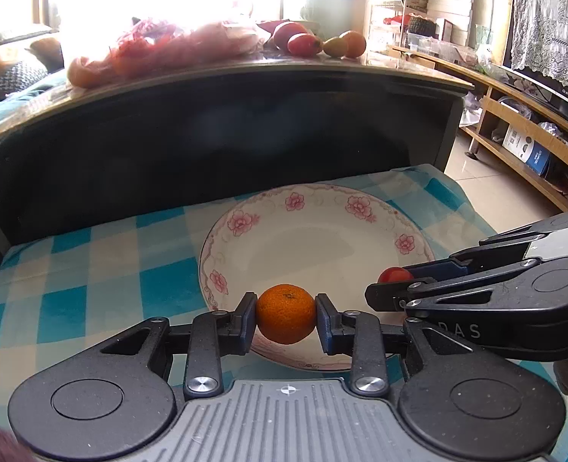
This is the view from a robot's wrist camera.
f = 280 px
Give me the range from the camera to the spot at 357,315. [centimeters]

The spot at 357,315 sits about 10.4 centimeters away.

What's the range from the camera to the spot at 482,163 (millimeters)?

Around 1026 millimeters.

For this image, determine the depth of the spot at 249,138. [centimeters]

It's about 26.1 centimeters away.

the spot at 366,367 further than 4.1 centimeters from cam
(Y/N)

Y

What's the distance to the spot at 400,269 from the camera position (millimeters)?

It's roughly 174 millimeters from the lens.

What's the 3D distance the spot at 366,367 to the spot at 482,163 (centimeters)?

roughly 133.8 centimeters

